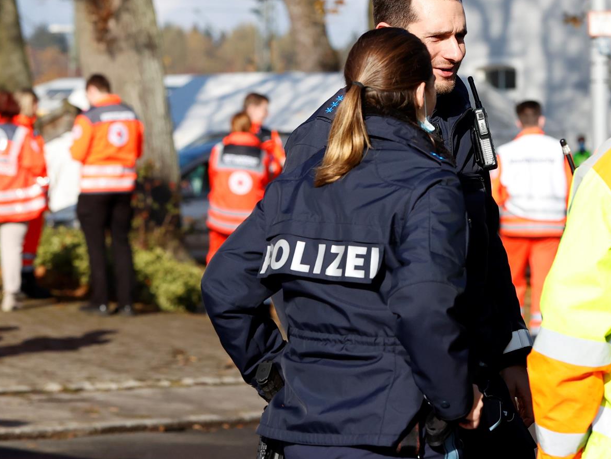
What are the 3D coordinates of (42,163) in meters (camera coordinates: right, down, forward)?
(-2.50, -0.63, 11.84)

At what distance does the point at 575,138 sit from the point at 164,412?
72.5 feet

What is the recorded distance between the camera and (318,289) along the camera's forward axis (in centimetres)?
304

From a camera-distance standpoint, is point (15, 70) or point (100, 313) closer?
point (100, 313)

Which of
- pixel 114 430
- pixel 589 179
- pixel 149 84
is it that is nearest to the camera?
pixel 589 179

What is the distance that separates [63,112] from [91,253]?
18.7 feet

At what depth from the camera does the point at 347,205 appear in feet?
9.94

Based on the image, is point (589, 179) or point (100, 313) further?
point (100, 313)

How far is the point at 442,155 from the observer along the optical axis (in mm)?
3189

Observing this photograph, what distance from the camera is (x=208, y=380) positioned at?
9559mm

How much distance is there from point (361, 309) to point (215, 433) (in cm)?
517

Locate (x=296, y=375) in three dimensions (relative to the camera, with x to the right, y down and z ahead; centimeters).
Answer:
(-2, 37, 313)

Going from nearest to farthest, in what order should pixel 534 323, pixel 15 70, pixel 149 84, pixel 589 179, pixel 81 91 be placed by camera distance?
pixel 589 179, pixel 534 323, pixel 149 84, pixel 15 70, pixel 81 91

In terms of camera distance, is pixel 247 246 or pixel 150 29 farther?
pixel 150 29

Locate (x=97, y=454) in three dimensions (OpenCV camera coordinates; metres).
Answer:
(-1.20, 1.30, 7.25)

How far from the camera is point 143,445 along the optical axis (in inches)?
297

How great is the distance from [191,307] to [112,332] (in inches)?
66.1

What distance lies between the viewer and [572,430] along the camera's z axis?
280cm

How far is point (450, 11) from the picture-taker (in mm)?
3893

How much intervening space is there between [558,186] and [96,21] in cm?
613

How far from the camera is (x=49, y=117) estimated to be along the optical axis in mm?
16878

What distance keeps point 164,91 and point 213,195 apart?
293 cm

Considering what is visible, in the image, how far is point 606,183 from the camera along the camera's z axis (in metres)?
2.80
